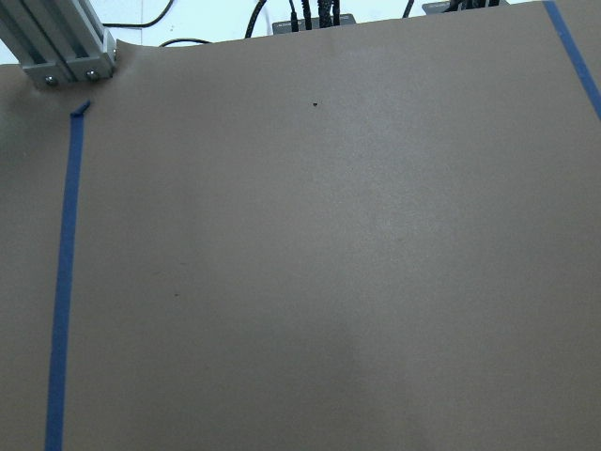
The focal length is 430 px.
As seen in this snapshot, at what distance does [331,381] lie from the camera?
25.9cm

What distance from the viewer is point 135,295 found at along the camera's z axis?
0.285m

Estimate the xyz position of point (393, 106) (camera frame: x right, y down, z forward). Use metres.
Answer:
(0.072, -0.092, 0.340)

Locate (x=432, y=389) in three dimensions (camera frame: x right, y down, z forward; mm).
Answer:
(77, 97, 256)

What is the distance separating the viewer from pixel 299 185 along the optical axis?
315mm

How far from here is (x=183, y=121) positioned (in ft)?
1.117

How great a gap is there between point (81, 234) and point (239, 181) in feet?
0.382

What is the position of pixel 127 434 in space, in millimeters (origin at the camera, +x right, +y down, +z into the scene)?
(-101, 122, 251)

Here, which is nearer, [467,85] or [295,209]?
[295,209]

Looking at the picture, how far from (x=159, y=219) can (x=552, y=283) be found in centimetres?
26.7

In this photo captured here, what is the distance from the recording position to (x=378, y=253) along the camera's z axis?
0.957ft

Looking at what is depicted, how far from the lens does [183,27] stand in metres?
0.529

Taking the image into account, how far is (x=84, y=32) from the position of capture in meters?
0.315

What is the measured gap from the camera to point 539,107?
335mm

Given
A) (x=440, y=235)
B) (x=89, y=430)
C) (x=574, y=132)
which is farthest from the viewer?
(x=574, y=132)

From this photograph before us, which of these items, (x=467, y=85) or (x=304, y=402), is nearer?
(x=304, y=402)

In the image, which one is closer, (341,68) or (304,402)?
(304,402)

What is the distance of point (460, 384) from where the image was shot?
0.842 feet

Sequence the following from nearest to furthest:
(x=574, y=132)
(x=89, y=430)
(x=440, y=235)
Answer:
(x=89, y=430) < (x=440, y=235) < (x=574, y=132)

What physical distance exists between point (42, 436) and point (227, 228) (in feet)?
0.538

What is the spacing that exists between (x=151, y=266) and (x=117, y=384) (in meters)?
0.076

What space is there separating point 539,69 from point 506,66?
2.6 cm
